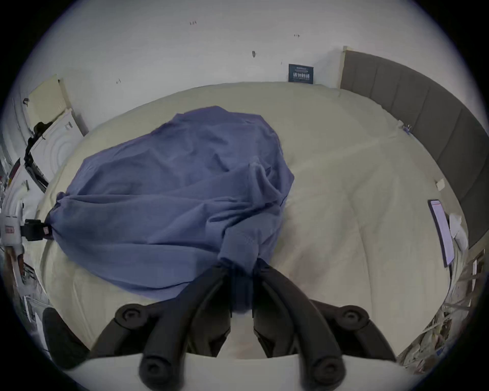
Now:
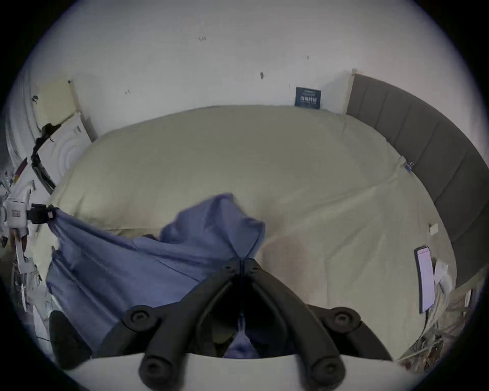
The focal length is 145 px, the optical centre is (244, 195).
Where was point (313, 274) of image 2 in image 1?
[341, 211]
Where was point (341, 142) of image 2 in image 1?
[338, 105]
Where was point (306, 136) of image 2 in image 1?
[303, 100]
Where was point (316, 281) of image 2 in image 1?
[347, 219]
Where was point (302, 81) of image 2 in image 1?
[294, 59]
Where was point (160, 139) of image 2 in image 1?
[154, 115]
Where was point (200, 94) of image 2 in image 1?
[192, 75]
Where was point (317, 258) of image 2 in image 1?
[341, 194]
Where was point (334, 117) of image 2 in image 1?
[329, 89]
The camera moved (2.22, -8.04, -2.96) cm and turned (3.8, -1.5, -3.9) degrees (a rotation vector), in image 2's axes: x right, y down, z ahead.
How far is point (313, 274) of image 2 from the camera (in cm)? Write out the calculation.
Same point in image 1: (341, 211)
Lens distortion: too large to triangulate
Estimated depth ≈ 18.4 cm
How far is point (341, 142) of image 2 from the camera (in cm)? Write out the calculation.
Same point in image 1: (338, 105)
Lens distortion: too large to triangulate
Estimated depth ≈ 42.0 cm
